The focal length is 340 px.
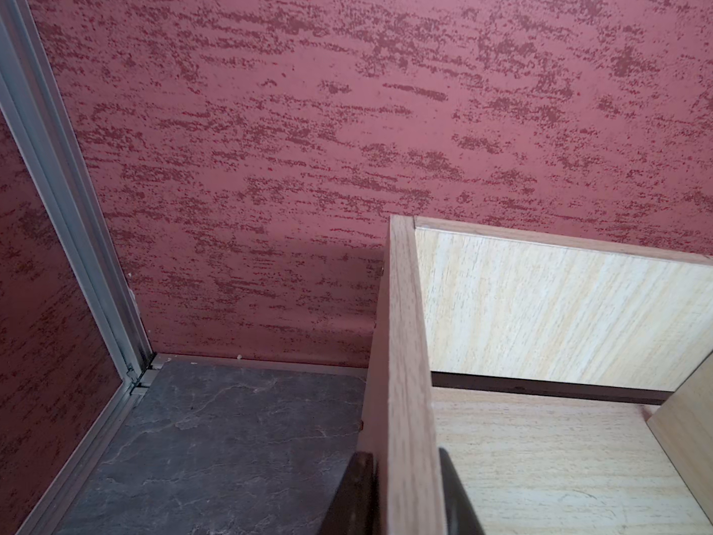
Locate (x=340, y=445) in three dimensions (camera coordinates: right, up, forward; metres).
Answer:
(-0.018, -0.216, 0.441)

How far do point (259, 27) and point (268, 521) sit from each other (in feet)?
1.514

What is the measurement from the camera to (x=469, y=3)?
0.971ft

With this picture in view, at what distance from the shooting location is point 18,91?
35.0 cm

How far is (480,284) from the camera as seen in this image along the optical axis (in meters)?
0.155

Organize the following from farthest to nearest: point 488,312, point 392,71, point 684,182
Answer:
1. point 684,182
2. point 392,71
3. point 488,312

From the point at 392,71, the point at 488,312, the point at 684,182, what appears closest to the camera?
the point at 488,312

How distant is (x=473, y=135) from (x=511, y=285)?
0.251 meters

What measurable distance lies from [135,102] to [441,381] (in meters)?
0.388

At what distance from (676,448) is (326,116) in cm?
37.9

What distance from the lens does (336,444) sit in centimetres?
44.2

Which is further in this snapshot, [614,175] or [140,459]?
[140,459]

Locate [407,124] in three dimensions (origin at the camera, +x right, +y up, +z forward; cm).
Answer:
(5.6, 14.1, 35.6)

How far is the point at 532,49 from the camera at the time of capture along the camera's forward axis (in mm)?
307

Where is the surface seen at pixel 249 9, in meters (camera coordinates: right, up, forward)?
(-0.091, 0.213, 0.319)

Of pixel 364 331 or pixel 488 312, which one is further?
pixel 364 331

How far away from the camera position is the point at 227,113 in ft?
1.214

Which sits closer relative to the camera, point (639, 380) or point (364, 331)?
point (639, 380)

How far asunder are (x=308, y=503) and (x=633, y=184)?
514 mm

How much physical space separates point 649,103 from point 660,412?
30.1cm

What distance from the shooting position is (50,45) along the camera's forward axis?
0.354m

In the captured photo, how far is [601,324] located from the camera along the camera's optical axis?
163 millimetres

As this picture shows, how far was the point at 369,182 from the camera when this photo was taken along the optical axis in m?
0.395
